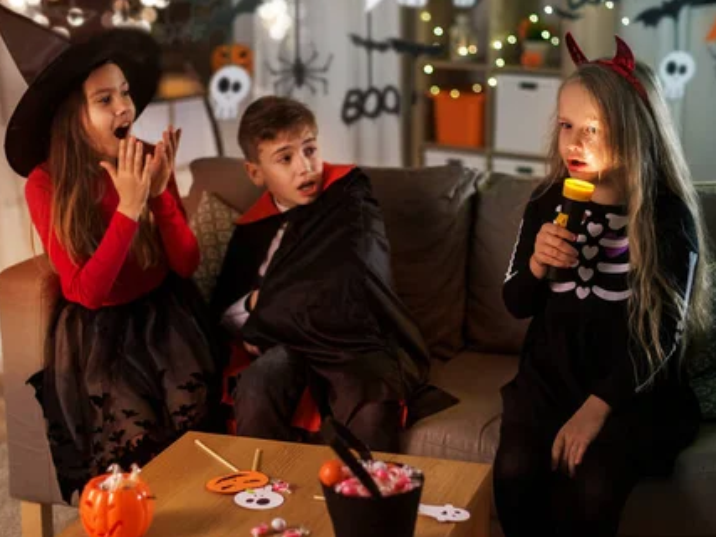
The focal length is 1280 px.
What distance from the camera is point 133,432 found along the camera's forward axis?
8.54 feet

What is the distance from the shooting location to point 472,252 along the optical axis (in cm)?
296

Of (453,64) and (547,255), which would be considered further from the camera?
(453,64)

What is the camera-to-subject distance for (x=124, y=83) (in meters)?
2.70

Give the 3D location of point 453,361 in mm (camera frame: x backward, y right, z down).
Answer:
(-2904, 218, 212)

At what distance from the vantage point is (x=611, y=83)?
2.37 meters

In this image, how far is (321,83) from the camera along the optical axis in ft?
17.6

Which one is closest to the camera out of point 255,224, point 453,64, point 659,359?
point 659,359

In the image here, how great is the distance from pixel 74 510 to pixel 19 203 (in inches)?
61.7

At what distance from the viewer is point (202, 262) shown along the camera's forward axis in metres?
2.91

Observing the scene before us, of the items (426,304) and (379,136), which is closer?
(426,304)

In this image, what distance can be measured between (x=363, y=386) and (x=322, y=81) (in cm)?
299

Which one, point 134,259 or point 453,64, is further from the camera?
point 453,64

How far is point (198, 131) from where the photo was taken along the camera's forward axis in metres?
5.06

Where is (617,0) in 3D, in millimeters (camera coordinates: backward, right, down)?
(-5124, 1047, -1077)

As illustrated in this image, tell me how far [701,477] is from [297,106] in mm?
1138

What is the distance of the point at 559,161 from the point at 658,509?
704 mm

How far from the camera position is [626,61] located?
7.93 ft

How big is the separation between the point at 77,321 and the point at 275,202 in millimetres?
506

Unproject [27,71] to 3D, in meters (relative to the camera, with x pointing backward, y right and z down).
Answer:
(-2.63, -0.68, -0.40)

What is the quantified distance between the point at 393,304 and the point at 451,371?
0.23 m

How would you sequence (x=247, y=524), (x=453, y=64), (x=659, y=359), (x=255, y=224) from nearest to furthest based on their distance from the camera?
1. (x=247, y=524)
2. (x=659, y=359)
3. (x=255, y=224)
4. (x=453, y=64)

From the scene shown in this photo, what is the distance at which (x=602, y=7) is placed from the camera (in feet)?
16.9
